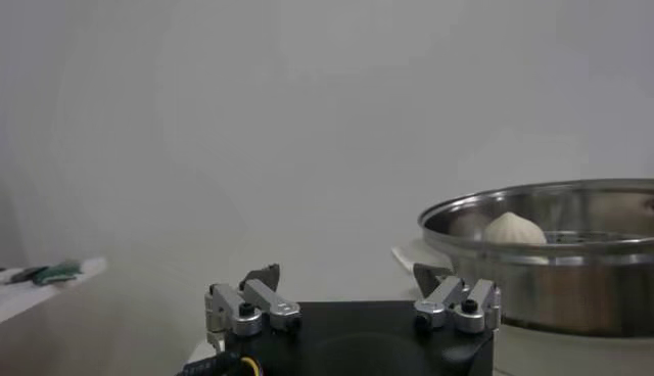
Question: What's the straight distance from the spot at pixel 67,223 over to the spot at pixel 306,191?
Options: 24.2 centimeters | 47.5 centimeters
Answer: 47.5 centimeters

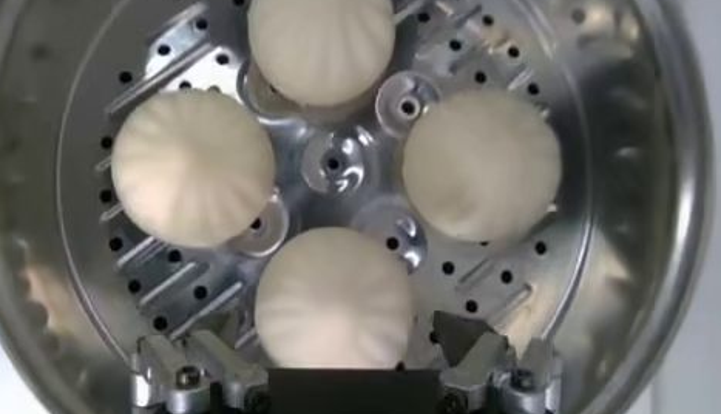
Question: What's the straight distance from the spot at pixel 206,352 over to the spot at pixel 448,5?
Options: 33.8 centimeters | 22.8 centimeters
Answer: 22.8 centimeters

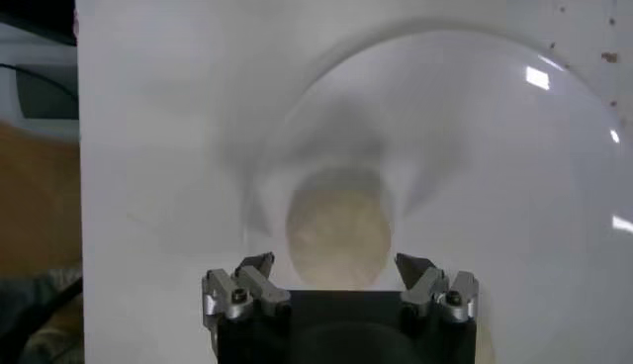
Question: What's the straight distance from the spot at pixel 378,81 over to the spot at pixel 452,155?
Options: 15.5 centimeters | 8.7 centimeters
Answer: 8.7 centimeters

